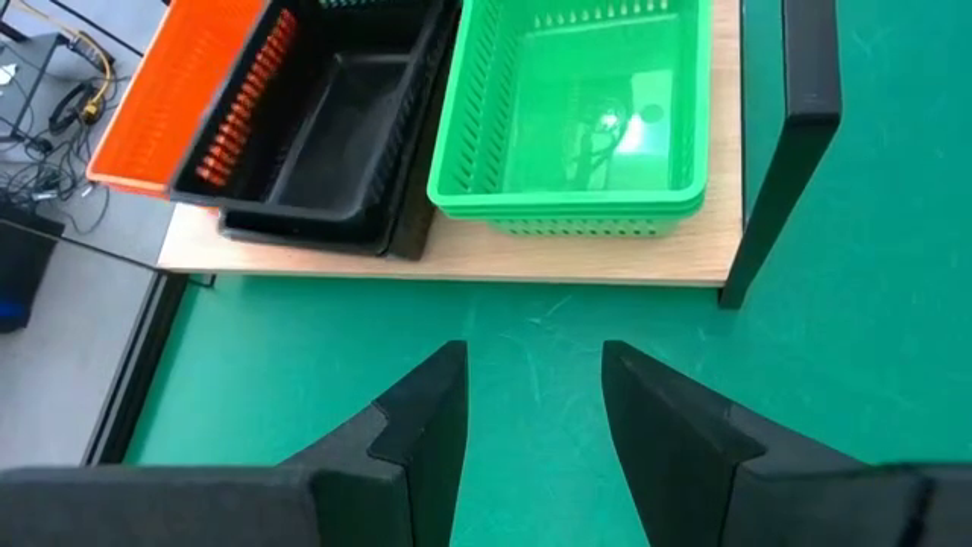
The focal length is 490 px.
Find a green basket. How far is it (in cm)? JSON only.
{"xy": [571, 146], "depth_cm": 27.3}
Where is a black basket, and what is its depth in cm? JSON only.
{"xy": [295, 154], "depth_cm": 33.9}
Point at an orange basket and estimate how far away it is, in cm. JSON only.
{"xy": [201, 38], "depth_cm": 35.6}
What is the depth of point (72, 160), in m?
1.980
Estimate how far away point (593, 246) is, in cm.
26.0
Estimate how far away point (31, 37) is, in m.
2.149
